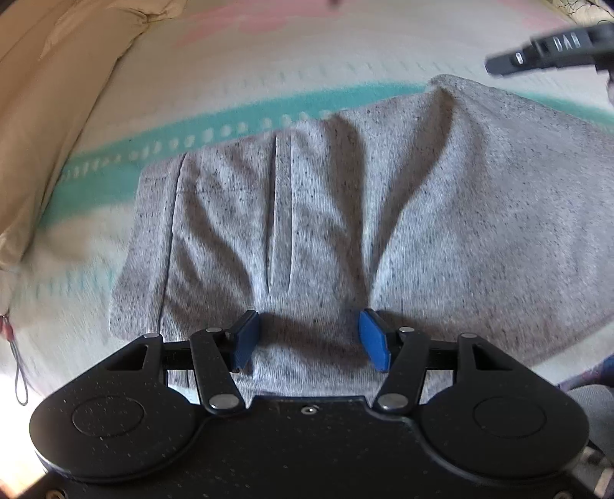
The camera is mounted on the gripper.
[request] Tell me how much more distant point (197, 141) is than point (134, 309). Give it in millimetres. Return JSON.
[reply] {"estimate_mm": 81}
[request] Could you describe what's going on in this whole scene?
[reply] A grey piece of clothing lies rumpled on a pale fabric surface with a teal band and white dots. A black gripper with blue-tipped fingers is at the bottom of the view, close to the cloth. Part of another dark gripper shows at the upper right.
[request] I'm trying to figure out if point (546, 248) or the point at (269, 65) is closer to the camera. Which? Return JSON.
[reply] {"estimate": "point (546, 248)"}
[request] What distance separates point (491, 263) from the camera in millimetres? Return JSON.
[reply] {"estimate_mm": 160}
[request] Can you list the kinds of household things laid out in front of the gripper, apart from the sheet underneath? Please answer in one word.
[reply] Clothing
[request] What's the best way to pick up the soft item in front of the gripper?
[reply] Pinch an edge gently and lift slowly
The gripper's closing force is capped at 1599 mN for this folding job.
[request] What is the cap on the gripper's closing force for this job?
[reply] 1599 mN
